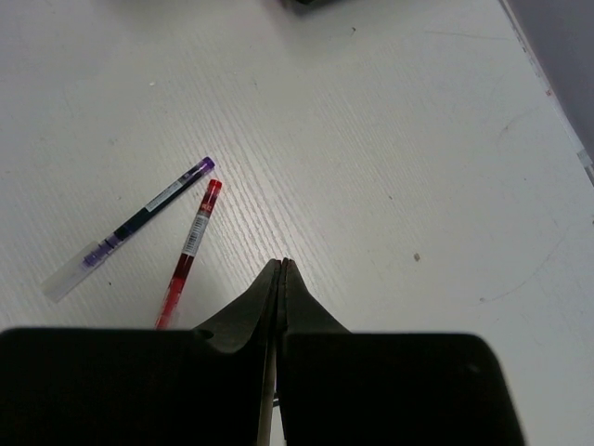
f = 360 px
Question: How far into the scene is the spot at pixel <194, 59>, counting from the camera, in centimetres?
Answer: 28.3 cm

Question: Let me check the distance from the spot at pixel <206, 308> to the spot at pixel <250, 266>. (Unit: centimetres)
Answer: 4.4 cm

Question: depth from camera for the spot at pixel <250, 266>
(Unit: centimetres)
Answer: 27.4 cm

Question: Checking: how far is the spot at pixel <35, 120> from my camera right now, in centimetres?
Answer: 25.0 cm

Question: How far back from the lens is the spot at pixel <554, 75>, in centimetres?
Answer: 37.5 cm

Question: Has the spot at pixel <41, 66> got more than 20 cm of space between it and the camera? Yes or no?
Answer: yes

